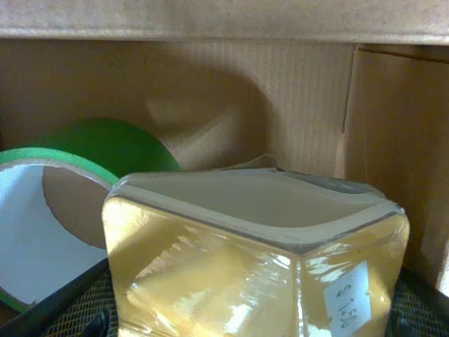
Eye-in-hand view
[request] How far does the hand have to reach forward to get level with the green tape roll at (25, 256)? (in cm)
[reply] 5.5 centimetres
[request] how far sideways is the green tape roll at (25, 256) from the tool tip
(in cm)
[reply] left by 11.4 centimetres
